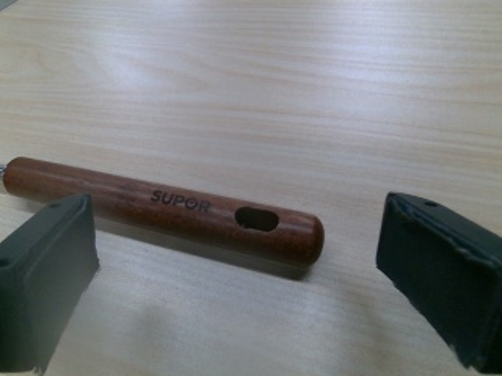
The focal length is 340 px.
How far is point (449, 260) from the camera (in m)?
0.066
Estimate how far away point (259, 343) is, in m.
0.106
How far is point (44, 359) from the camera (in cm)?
6.8
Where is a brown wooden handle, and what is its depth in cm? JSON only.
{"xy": [267, 231], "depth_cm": 11.0}
